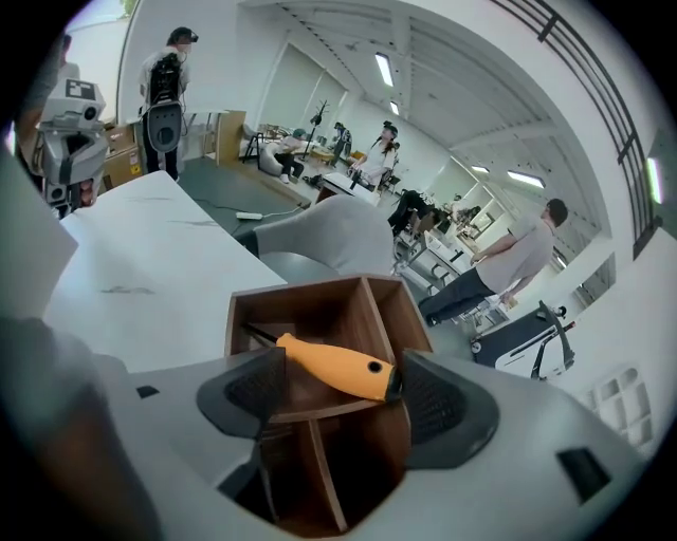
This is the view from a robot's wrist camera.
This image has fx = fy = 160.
<question>What's the camera's distance to the box at <240, 313> in centimetres? Round it. Number only.</question>
<answer>13</answer>
<question>Need to know the nearer one: the point at <358, 384> or the point at <213, 204>.</question>
<answer>point at <358, 384></answer>
<question>How far is the point at <214, 145> from the box at <240, 313> in centimetres? Round it. Number only.</question>
<answer>331</answer>
